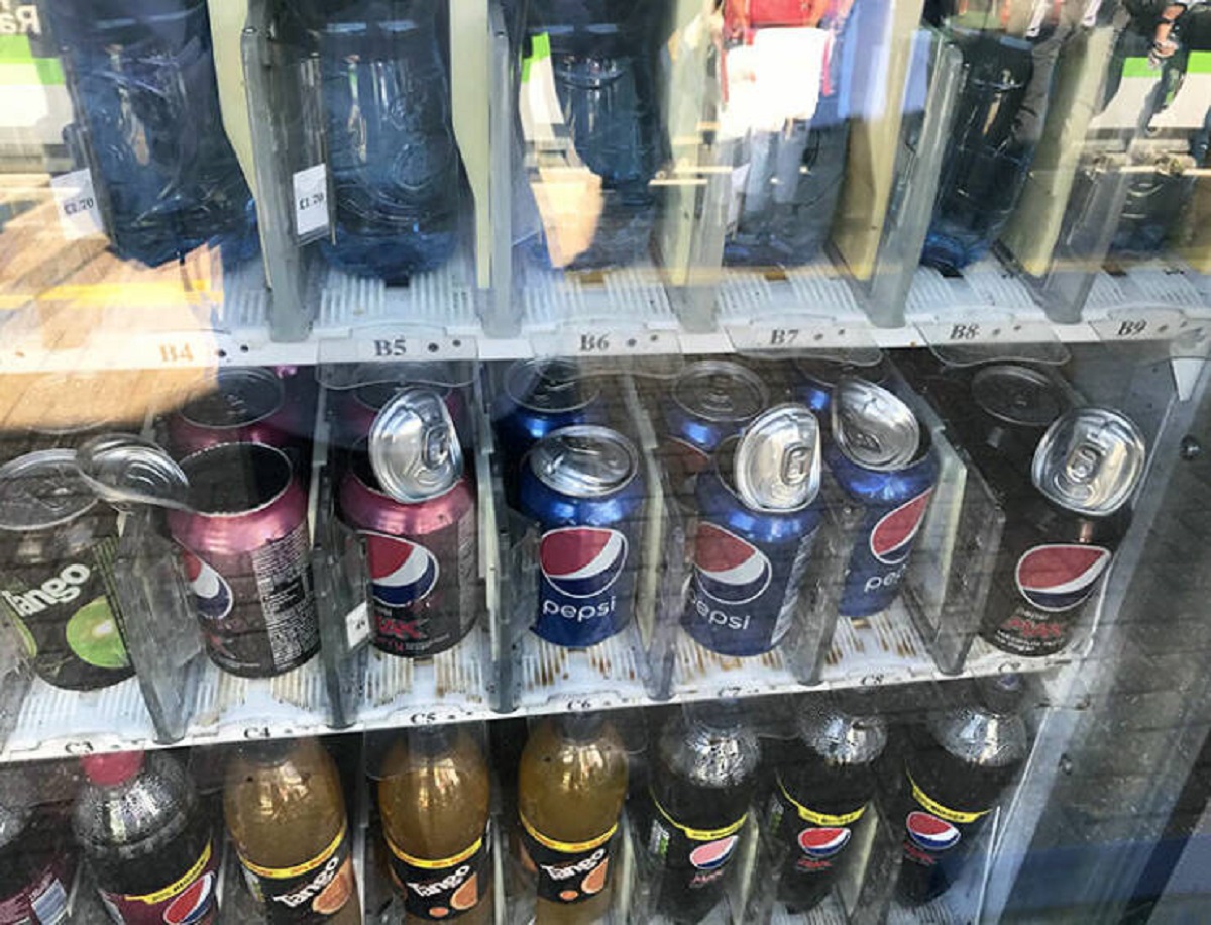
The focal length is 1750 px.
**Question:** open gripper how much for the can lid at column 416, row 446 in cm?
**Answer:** Roughly 5.5 cm

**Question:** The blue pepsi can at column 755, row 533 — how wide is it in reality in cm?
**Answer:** Roughly 5.7 cm

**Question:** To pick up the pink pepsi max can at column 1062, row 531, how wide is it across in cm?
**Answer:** Roughly 5.8 cm

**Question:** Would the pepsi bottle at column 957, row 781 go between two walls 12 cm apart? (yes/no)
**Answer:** Yes

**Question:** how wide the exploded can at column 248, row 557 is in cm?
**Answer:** Roughly 6.0 cm

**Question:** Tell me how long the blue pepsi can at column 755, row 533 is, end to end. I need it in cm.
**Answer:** Roughly 12.7 cm

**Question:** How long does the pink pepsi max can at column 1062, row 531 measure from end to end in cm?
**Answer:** Roughly 13.2 cm

